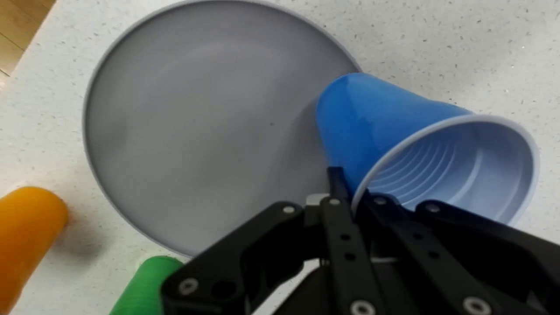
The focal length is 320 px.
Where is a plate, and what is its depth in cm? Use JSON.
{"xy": [212, 75], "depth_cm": 26.8}
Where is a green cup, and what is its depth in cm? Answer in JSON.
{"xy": [150, 274], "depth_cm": 34.1}
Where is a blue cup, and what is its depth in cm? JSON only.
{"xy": [418, 150], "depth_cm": 19.8}
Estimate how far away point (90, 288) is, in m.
0.38
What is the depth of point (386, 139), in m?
0.13
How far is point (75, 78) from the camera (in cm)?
27.1
